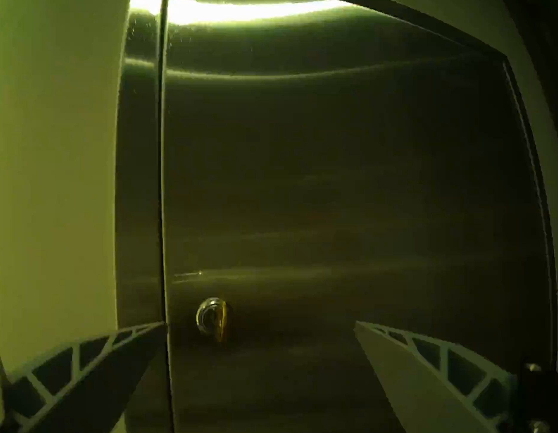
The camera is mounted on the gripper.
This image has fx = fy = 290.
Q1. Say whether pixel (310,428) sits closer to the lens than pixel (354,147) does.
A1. yes

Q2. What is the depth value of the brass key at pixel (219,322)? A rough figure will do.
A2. approx. 16 cm

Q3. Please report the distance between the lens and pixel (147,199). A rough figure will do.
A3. approx. 16 cm

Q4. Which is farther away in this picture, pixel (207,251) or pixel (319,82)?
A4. pixel (319,82)

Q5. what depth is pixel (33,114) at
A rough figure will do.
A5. approx. 14 cm

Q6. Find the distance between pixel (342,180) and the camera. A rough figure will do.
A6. approx. 20 cm

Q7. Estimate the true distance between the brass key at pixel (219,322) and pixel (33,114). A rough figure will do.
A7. approx. 16 cm

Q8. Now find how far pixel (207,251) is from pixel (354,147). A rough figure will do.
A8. approx. 13 cm

